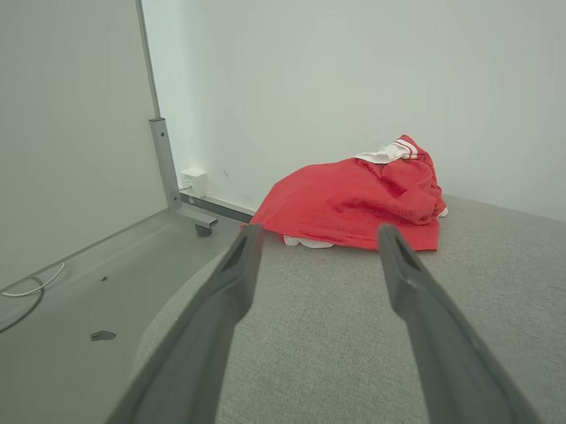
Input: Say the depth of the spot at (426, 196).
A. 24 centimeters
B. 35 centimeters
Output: B. 35 centimeters
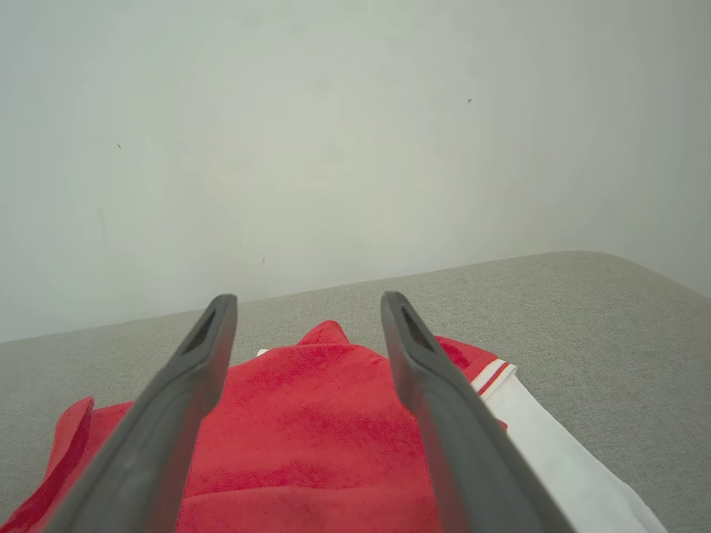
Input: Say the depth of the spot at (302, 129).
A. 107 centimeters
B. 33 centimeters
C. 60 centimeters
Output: C. 60 centimeters
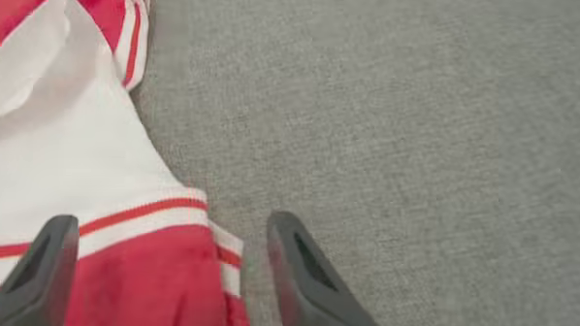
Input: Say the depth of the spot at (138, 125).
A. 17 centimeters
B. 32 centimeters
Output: A. 17 centimeters
